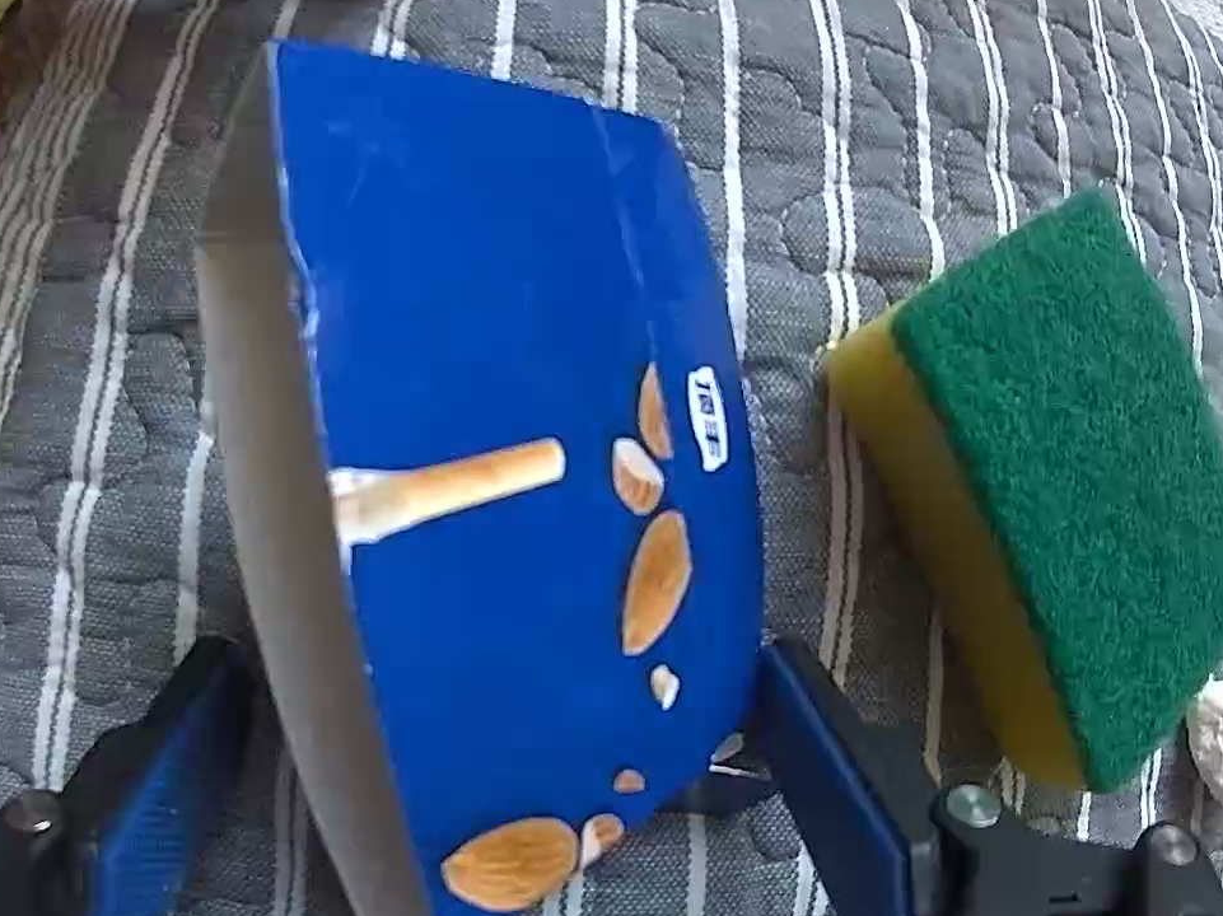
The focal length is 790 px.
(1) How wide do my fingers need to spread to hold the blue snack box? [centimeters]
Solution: It's about 7.3 centimetres across.
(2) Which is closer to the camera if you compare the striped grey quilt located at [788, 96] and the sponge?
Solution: The sponge is closer.
